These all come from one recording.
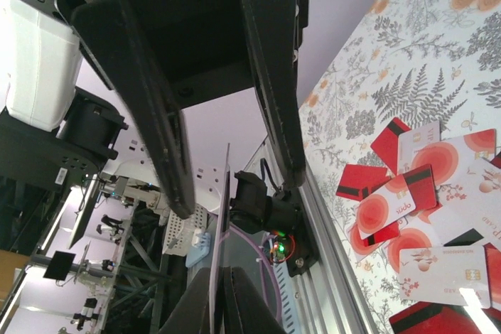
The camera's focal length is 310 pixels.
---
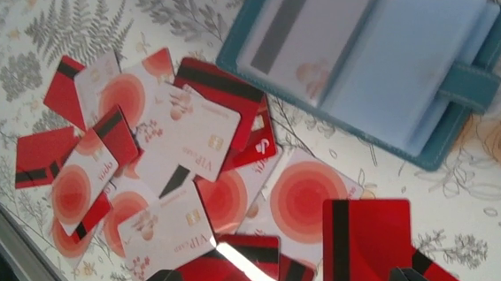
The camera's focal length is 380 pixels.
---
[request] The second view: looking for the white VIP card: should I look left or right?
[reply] Left.
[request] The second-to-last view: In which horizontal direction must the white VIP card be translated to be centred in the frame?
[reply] Left.
